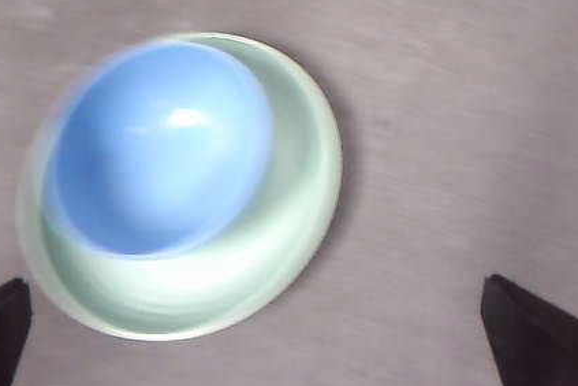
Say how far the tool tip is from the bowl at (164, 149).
Looks like 11.8 inches.
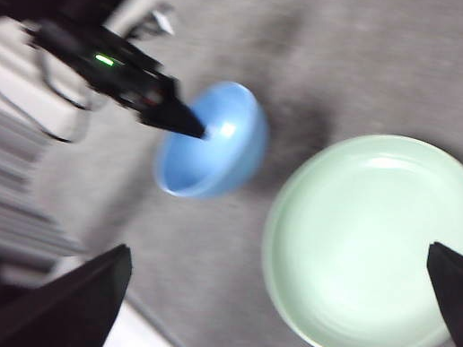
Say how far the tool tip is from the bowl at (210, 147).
Looks like 14.9 inches.
